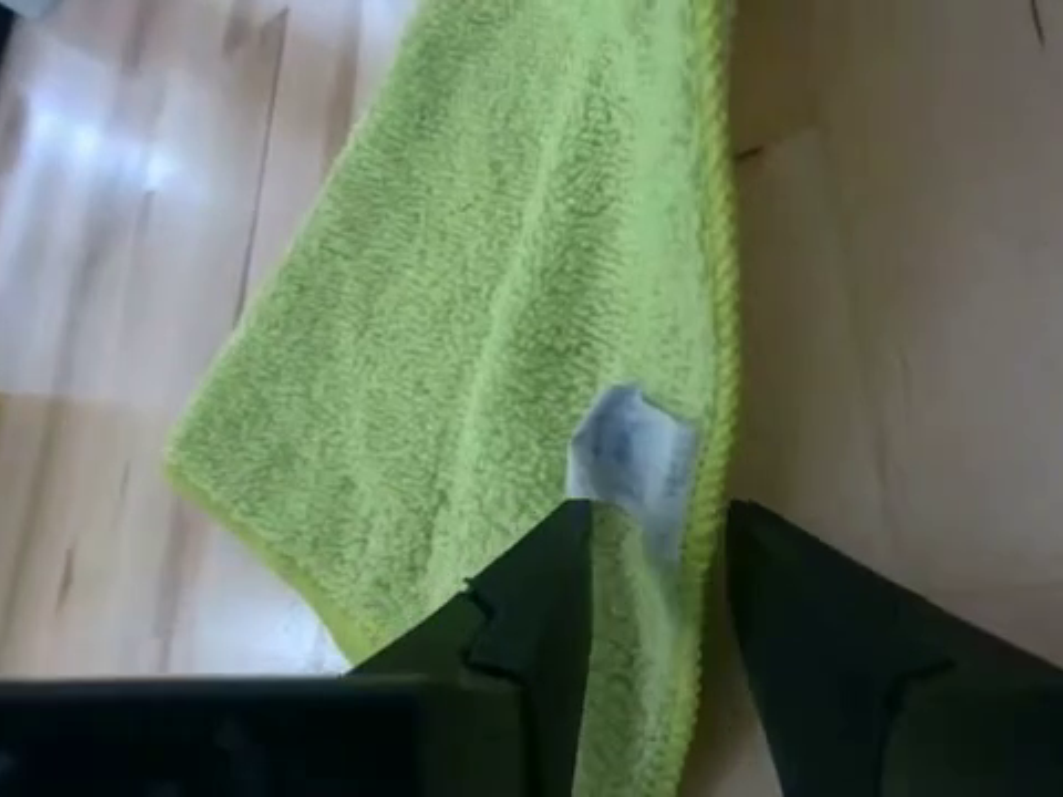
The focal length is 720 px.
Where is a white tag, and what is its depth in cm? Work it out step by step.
Location: (630, 443)
Edges: (620, 505), (679, 422)
Span in the image = sqrt((679 - 620)^2 + (505 - 422)^2) = 102 px
Real span: about 1.7 cm
Depth = focal length * real span / span in the image = 720 * 1.7 / 102 = 12.0 cm
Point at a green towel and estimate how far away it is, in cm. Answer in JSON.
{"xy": [503, 280], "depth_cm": 14.8}
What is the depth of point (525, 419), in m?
0.134
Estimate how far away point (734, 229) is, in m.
0.113
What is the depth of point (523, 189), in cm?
15.4
